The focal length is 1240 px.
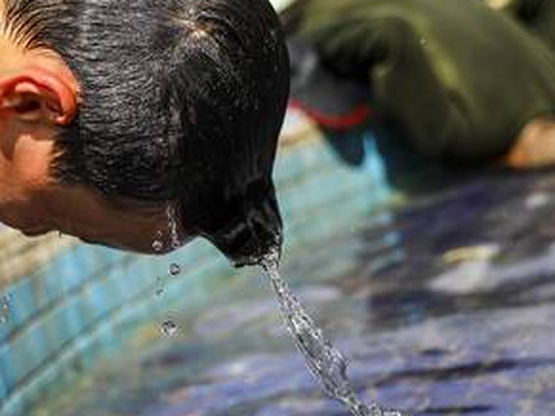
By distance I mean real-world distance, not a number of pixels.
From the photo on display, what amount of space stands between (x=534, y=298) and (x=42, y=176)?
1.93 metres

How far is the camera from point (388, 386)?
9.24ft

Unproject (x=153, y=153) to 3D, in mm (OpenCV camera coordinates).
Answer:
(-165, -72, 1630)

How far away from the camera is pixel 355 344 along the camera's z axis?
10.6ft

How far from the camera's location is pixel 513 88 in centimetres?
526

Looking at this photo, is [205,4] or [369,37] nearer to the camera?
[205,4]

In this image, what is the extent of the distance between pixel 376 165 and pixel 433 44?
731 mm

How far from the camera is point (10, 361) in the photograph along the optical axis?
3310 millimetres

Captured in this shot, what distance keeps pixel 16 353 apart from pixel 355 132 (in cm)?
255

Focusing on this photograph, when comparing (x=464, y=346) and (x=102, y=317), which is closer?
(x=464, y=346)

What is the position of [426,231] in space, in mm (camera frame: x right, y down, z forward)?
(533, 86, 4532)

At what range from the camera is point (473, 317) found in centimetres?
327

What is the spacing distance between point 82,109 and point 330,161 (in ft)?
12.6

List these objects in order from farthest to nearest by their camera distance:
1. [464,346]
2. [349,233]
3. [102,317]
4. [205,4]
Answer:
[349,233] → [102,317] → [464,346] → [205,4]

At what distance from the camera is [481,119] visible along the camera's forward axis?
16.9 feet

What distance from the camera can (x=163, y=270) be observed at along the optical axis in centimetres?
437

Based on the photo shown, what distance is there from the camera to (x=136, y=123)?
63.4 inches

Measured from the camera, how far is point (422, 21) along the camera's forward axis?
5.18 meters

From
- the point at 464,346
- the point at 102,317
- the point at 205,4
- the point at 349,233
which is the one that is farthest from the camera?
the point at 349,233

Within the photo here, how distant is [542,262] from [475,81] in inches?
63.7

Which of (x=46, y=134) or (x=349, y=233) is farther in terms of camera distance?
(x=349, y=233)

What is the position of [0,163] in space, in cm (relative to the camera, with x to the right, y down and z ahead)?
(-38, -6, 168)

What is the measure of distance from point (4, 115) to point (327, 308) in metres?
2.19
